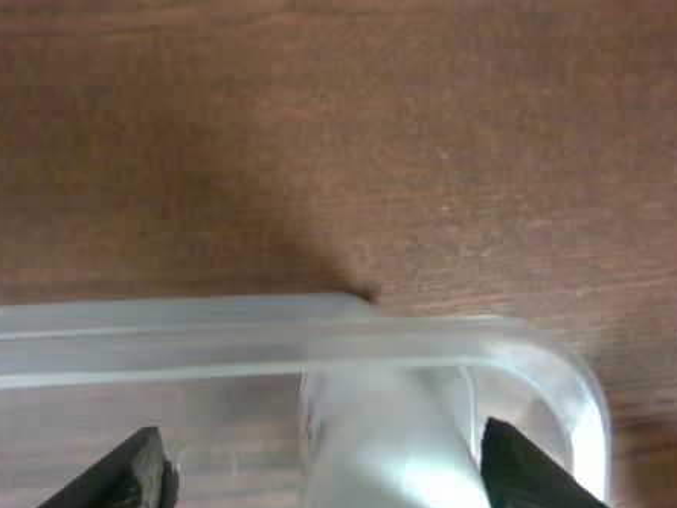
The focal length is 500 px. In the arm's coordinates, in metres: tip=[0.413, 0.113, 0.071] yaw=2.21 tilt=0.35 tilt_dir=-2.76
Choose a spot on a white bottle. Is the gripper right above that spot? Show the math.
White bottle: pixel (394, 496)
Where the gripper would land: (283, 352)
Offset right in the picture ≈ 0.013 m
Offset up in the picture ≈ 0.001 m
Picture right, in the arm's axes = (cos(yaw), sin(yaw)) = (cos(2.21), sin(2.21)) = (-0.597, 0.803)
Picture up, in the arm's axes = (-sin(yaw), cos(yaw)) = (-0.803, -0.597)
Move = offset right * picture right + offset up * picture up = 0.013 * (-0.597, 0.803) + 0.001 * (-0.803, -0.597) = (-0.009, 0.010) m
Goal = tip + move = (0.413, 0.113) + (-0.009, 0.010) = (0.404, 0.123) m
Distance to move = sqrt((-0.009)^2 + 0.010^2) = 0.013 m
Lined up (within 0.02 m)? 0.013 < 0.02, so yes
